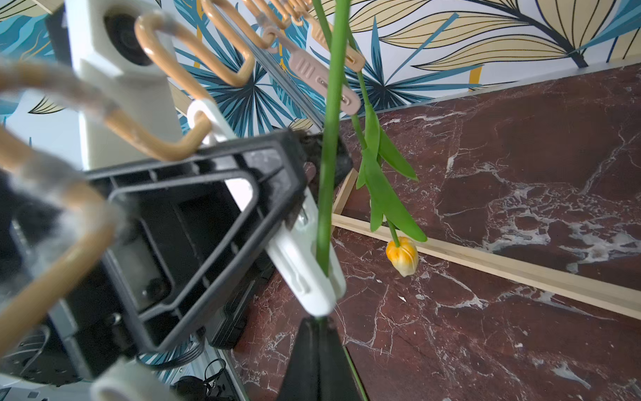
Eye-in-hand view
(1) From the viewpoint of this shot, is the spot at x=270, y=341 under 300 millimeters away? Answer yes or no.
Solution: No.
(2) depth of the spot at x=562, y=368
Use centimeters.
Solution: 25.1 centimeters.
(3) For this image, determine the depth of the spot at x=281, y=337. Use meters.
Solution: 0.506 meters.
